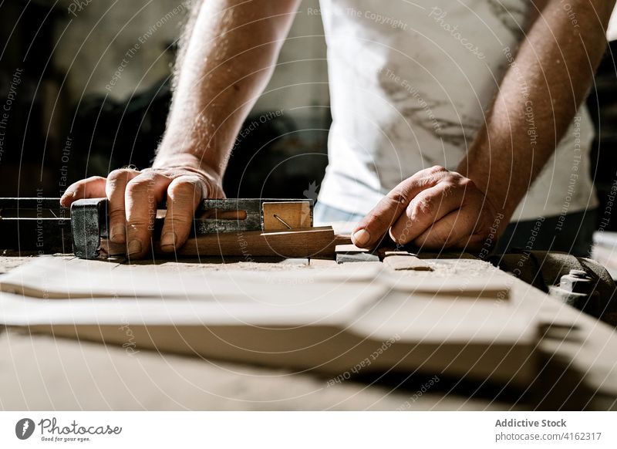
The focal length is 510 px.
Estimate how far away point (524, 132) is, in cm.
45.1
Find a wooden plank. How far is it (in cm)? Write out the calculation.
Pixel: (254, 244)
Opposite edges: (101, 249), (348, 240)
Span in pixels = sqrt((348 - 101)^2 + (249 - 240)^2) = 247 px
Physical span: about 18.0 cm
Depth = focal length * physical span / span in pixels = 510 * 18.0 / 247 = 37.2 cm
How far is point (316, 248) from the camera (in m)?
0.376
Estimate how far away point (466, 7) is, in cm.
52.0
